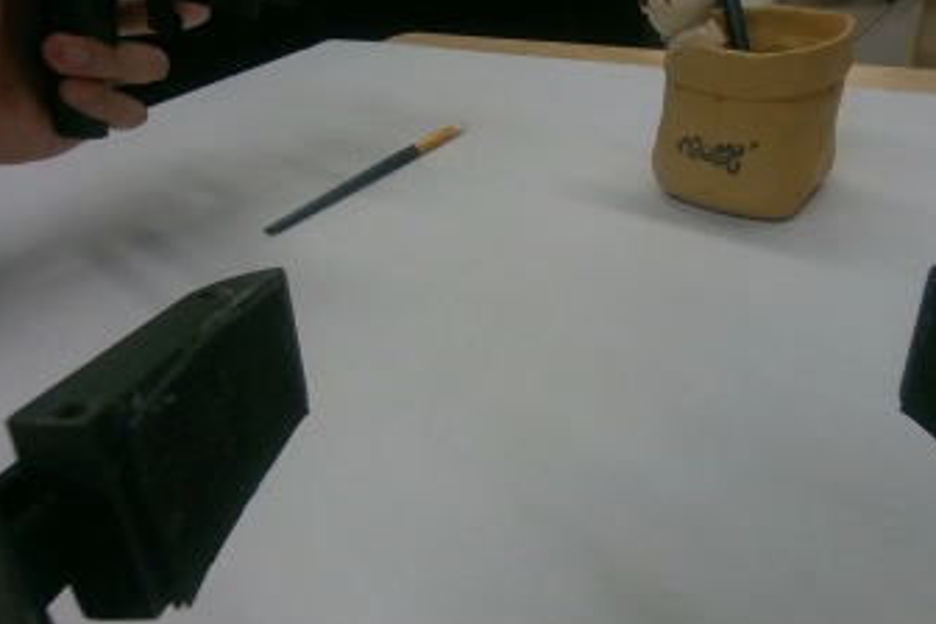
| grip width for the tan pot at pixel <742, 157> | 74 millimetres. |
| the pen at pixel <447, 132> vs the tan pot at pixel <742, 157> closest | The tan pot. |
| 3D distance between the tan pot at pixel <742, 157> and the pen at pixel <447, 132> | 218 millimetres. |
